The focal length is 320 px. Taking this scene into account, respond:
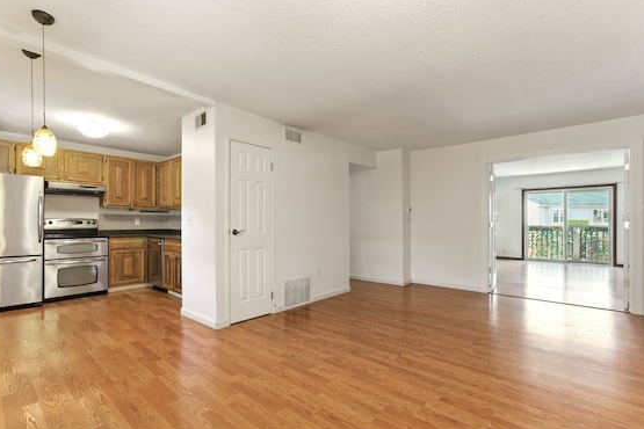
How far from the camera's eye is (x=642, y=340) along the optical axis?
128 inches

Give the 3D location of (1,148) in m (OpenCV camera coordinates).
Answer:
(-4.46, -0.91, 4.16)

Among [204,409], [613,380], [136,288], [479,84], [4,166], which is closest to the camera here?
[204,409]

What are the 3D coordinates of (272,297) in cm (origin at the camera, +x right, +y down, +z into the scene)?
(-66, 109, 404)

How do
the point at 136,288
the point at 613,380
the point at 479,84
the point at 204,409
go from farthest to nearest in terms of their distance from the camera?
the point at 136,288 > the point at 479,84 > the point at 613,380 > the point at 204,409

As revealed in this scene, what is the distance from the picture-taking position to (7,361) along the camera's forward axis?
2.45m

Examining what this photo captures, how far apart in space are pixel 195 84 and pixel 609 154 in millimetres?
7867

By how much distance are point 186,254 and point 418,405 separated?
120 inches

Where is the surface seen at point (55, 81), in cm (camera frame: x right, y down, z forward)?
(-254, -125, 289)

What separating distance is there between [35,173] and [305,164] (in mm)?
3996

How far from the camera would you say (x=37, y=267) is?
13.6ft

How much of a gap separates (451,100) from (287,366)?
3.21m

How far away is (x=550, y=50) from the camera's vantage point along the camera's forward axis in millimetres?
2601

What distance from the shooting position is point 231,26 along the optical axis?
215 cm

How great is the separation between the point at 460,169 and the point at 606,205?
20.2 feet

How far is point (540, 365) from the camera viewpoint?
2626 mm

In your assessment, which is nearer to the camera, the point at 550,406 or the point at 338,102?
the point at 550,406

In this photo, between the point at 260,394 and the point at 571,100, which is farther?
the point at 571,100

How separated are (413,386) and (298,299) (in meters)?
2.37

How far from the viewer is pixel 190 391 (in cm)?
211

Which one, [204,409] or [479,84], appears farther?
[479,84]

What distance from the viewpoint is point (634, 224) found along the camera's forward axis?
14.1ft

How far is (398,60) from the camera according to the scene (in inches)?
106
